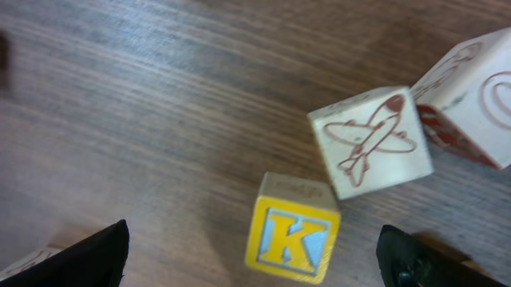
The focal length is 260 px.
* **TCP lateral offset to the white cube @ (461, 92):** 2.4 in right
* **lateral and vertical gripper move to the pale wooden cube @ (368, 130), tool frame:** 1.5 in right and 1.6 in up
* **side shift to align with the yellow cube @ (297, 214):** 0.6 in right
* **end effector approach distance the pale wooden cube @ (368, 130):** 0.2 in
